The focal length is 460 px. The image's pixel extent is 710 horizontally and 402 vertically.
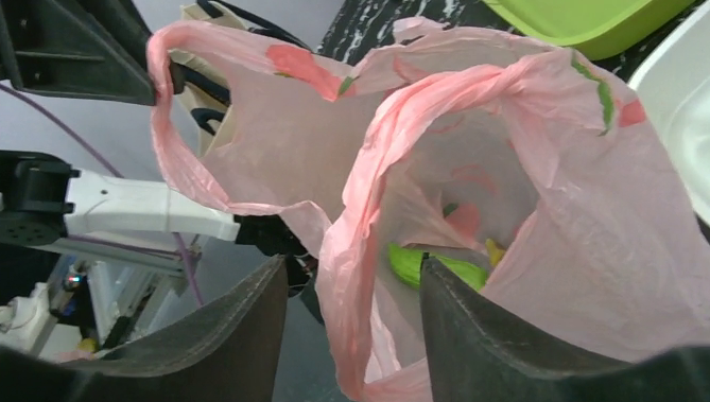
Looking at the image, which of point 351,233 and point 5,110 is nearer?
point 351,233

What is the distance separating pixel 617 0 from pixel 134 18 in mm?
472

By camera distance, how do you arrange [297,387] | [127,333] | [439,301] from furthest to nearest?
[127,333]
[297,387]
[439,301]

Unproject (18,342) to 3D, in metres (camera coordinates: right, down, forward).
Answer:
(-0.922, 0.387, 1.249)

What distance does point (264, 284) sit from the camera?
0.367 ft

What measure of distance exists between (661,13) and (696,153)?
131 mm

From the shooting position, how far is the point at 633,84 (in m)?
0.373

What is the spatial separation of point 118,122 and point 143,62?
1.868 feet

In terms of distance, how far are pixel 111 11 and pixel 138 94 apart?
0.061 m

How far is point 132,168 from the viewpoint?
0.821 metres

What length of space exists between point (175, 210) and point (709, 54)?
1.822 feet

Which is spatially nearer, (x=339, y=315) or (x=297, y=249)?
(x=339, y=315)

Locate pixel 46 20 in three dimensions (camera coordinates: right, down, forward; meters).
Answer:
(-0.174, -0.102, 0.258)

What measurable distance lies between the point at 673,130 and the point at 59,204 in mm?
619

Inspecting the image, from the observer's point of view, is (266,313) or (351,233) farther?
(351,233)

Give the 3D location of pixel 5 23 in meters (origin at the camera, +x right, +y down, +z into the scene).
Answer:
(-0.192, -0.098, 0.252)

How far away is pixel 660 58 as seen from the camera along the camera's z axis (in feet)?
1.201

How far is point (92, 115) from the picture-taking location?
2.466 ft

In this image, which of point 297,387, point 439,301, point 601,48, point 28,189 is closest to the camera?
point 439,301

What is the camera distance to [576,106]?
16.8 centimetres

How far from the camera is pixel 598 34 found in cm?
40.7

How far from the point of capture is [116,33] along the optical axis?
11.07 inches

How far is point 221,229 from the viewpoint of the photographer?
58.3 centimetres
